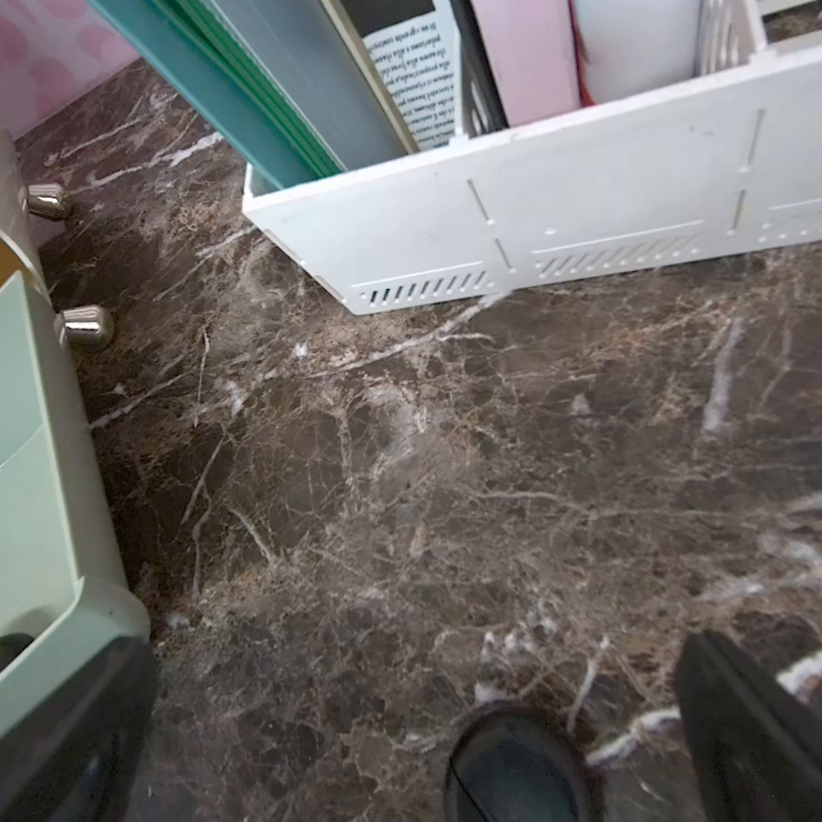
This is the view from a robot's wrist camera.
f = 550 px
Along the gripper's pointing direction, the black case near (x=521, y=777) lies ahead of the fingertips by four centimetres.
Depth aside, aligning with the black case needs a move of three centimetres right and ten centimetres down.
